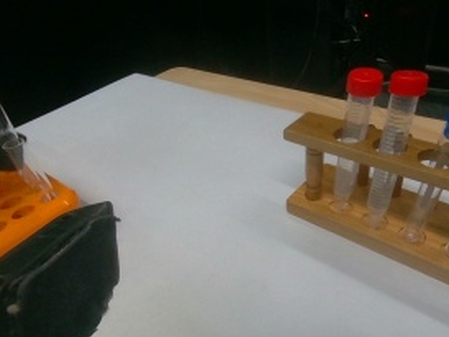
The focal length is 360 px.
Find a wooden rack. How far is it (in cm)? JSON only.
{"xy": [313, 131], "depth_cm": 26.1}
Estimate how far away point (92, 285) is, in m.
0.074
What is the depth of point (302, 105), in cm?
52.7
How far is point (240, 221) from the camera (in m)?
0.320
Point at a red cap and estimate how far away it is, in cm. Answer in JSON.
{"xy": [362, 84], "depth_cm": 21.4}
